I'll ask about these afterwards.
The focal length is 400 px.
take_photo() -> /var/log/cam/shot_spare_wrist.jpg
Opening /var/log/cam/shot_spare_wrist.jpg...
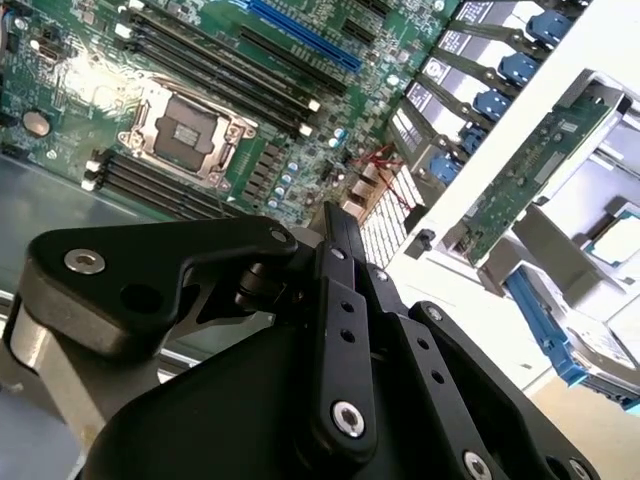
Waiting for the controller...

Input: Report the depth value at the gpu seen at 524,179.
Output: 31.3 cm
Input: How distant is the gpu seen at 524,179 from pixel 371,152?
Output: 12.4 cm
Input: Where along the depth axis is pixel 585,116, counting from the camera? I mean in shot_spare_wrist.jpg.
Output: 28.2 cm
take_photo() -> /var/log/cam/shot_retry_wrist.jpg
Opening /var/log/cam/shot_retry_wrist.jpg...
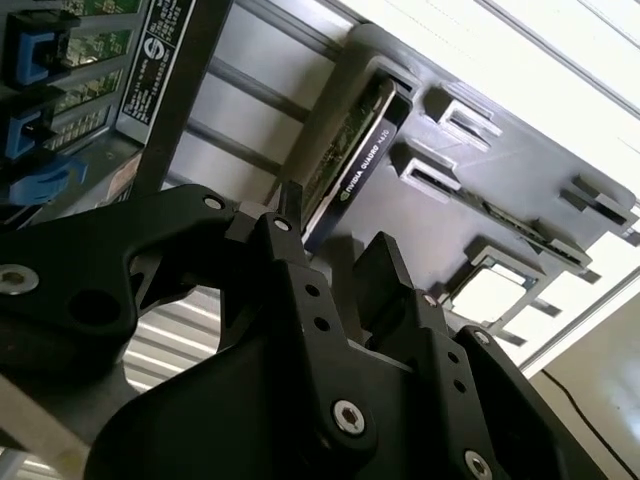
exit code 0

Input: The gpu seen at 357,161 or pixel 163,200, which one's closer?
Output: pixel 163,200
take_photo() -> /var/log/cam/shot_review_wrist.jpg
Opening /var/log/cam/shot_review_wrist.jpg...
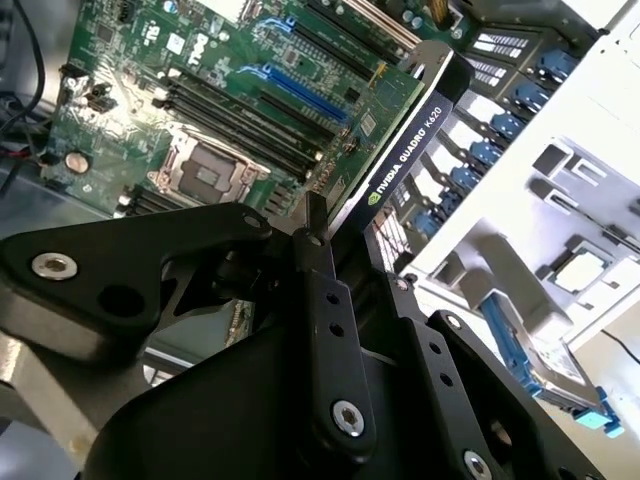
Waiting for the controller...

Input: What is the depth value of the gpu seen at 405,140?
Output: 12.5 cm
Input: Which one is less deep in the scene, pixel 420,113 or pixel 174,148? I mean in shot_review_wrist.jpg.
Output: pixel 420,113
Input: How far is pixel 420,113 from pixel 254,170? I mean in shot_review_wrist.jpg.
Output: 27.6 cm
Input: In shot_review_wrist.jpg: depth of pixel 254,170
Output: 38.0 cm
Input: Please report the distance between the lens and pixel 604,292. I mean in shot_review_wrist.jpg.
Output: 49.0 cm
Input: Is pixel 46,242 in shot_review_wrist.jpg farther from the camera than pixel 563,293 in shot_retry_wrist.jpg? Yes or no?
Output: no
